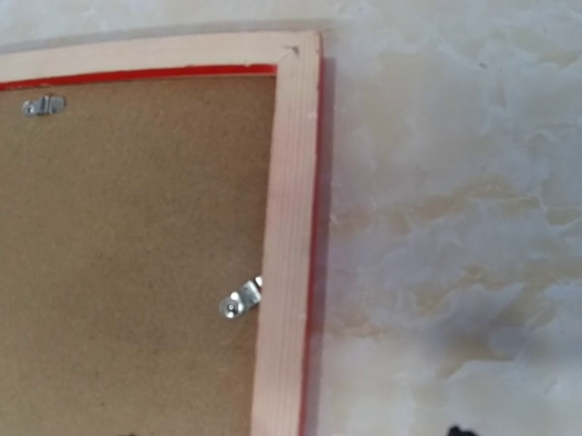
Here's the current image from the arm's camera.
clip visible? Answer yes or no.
Yes.
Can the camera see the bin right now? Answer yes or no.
No.
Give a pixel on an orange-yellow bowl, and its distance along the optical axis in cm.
The camera can't see the orange-yellow bowl from here.
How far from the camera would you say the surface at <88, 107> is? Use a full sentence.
In this image, the depth of the surface at <88, 107> is roughly 19.0 centimetres.
